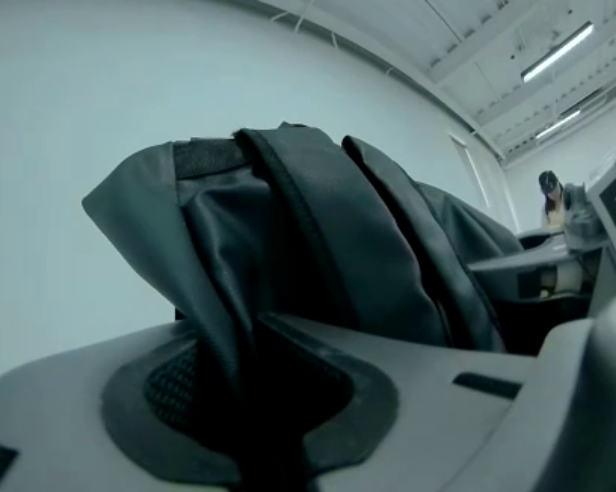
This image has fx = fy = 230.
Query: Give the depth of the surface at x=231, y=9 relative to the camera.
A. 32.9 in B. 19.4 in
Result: A.
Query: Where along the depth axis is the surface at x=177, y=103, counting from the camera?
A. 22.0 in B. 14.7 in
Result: A.
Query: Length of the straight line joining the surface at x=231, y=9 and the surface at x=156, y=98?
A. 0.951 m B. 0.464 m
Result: A.
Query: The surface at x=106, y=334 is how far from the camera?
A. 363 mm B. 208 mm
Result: A.
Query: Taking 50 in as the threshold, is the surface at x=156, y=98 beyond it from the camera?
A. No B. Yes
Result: A.
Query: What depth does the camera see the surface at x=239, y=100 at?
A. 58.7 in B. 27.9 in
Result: B.
